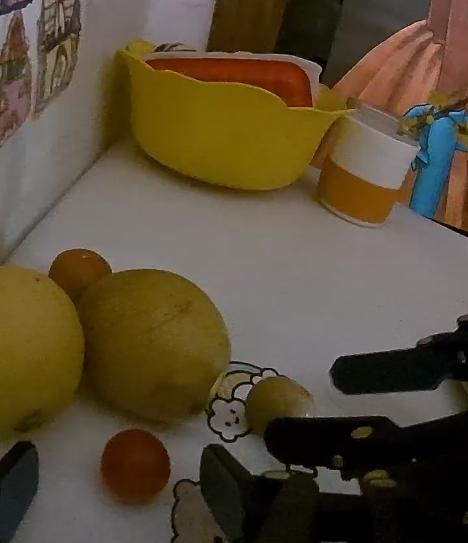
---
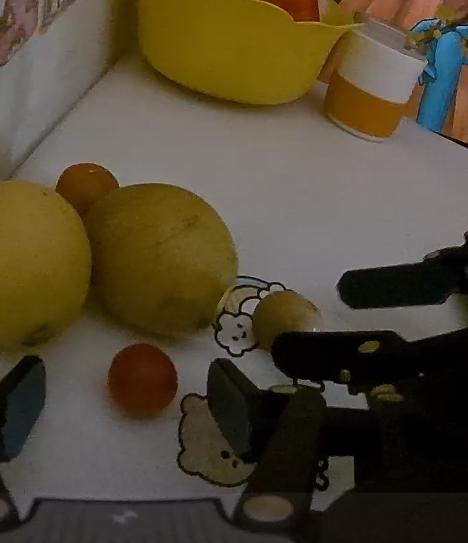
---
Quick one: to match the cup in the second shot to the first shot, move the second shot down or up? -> down
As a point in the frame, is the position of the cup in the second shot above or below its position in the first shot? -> above
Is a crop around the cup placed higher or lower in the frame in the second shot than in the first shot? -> higher
